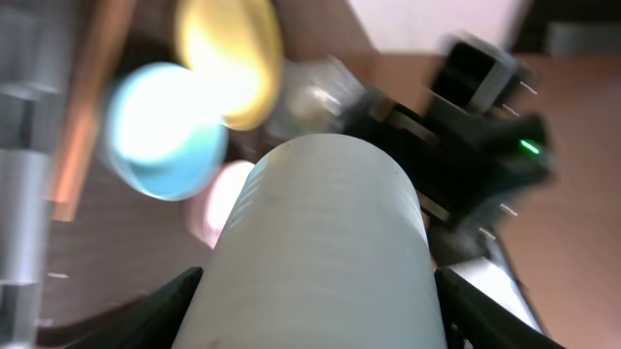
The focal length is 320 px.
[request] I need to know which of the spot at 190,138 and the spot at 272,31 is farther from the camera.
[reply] The spot at 272,31
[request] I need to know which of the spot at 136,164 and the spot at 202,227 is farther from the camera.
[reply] The spot at 202,227
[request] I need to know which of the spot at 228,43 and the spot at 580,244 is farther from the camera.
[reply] The spot at 580,244
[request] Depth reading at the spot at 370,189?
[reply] 9.0 cm
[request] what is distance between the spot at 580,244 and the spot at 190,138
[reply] 112.4 cm
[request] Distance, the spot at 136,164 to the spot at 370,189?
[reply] 28.0 cm
